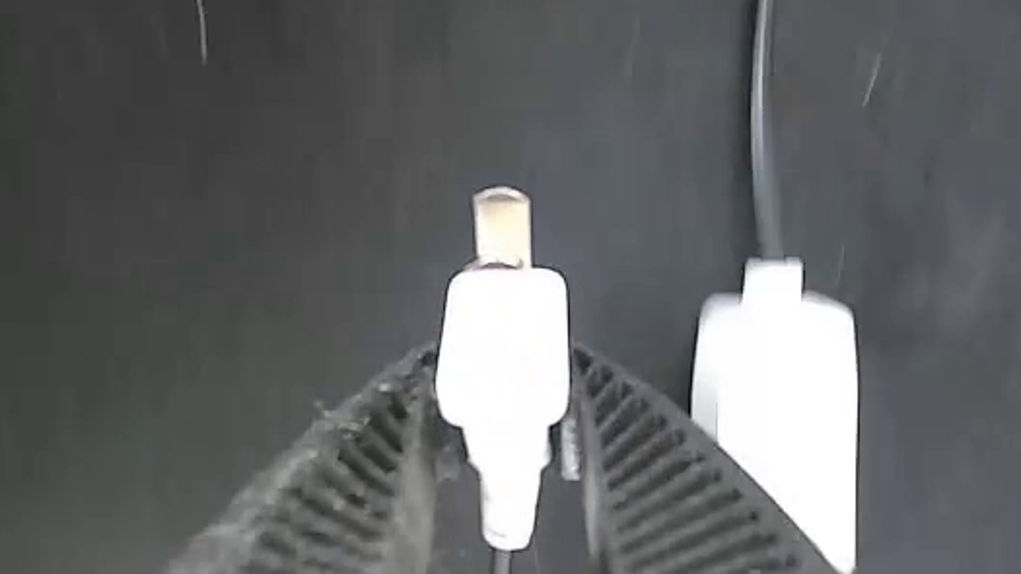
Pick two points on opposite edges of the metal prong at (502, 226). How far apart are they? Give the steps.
Real size ≈ 1.0 cm
Opposite edges: (502, 187), (502, 263)
Size in pixels = 263 - 187 = 76 px
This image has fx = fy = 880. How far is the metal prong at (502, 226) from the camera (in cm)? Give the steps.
Depth = focal length × real size / size in pixels = 880 × 1.0 / 76 = 11.6 cm
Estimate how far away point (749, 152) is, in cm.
18.1
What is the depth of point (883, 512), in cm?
20.4
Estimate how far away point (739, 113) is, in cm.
17.9
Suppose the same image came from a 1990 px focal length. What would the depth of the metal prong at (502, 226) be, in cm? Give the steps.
Depth = focal length × real size / size in pixels = 1990 × 1.0 / 76 = 26.2 cm
